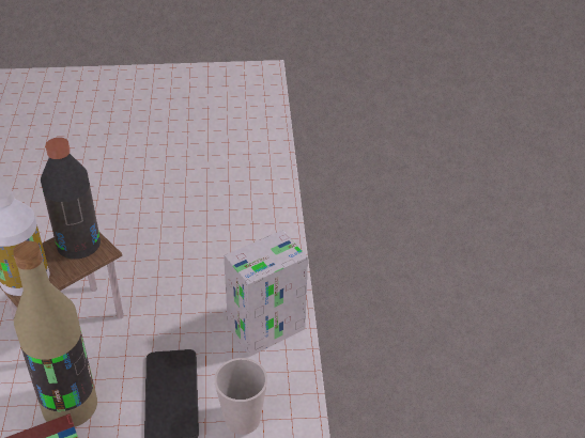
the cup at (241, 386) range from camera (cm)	110.6
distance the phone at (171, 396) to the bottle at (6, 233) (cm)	31.8
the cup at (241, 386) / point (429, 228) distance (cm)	171.1
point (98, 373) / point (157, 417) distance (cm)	12.2
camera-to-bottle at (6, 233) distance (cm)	101.8
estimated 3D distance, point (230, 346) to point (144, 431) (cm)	18.3
